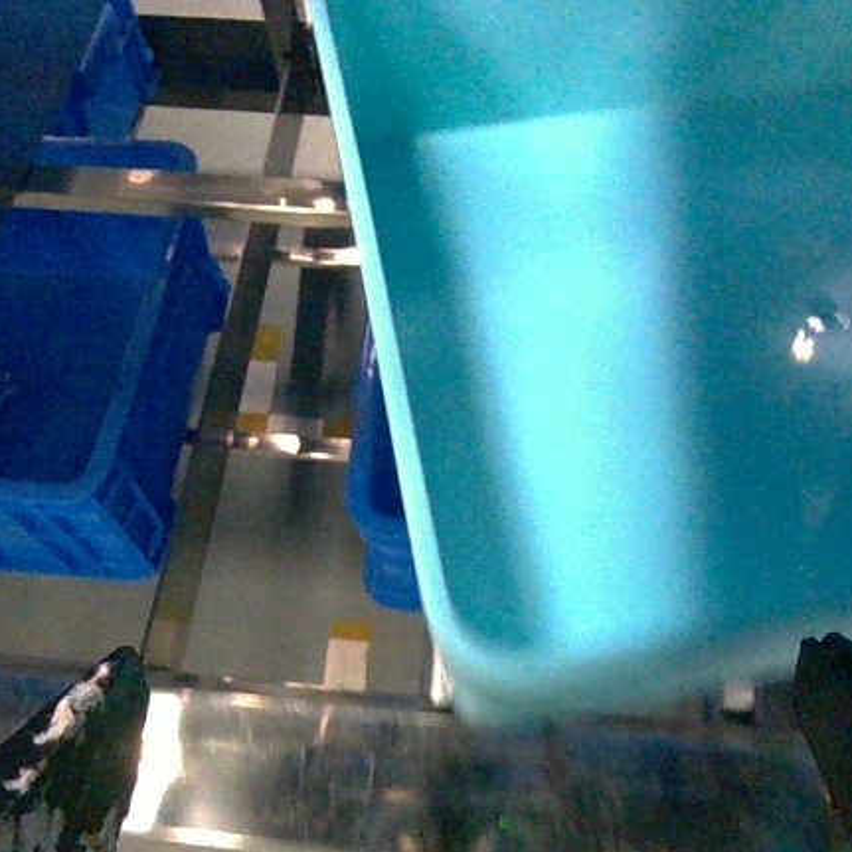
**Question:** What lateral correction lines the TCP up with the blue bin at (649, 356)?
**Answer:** 7.0 centimetres to the right

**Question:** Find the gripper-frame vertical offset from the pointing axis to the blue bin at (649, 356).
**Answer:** 2.2 centimetres down

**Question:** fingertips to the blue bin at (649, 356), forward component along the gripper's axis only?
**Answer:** about 16.7 centimetres

